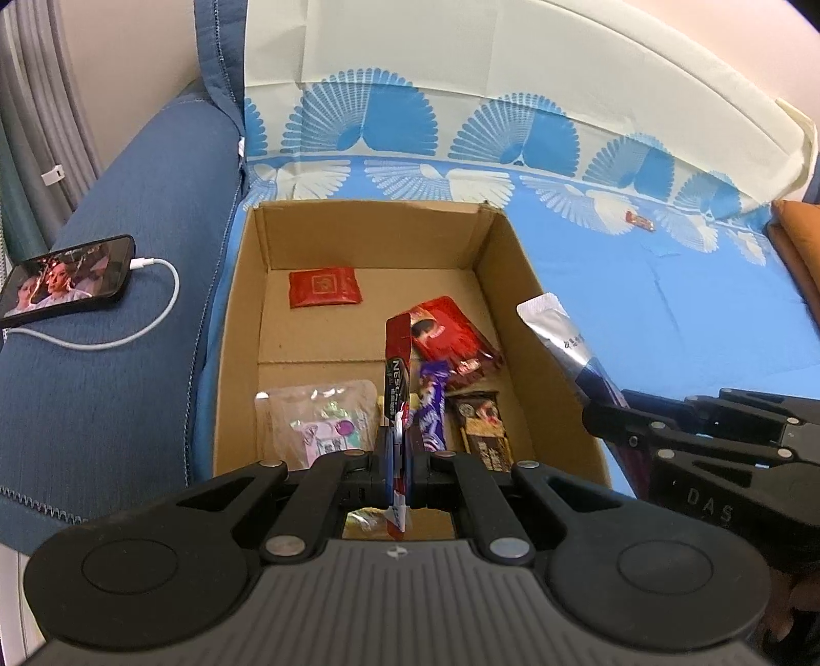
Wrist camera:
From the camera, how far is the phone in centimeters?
About 24.0 cm
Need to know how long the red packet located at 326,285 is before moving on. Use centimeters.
About 8.1 cm
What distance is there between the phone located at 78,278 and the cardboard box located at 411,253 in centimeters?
About 37.1 cm
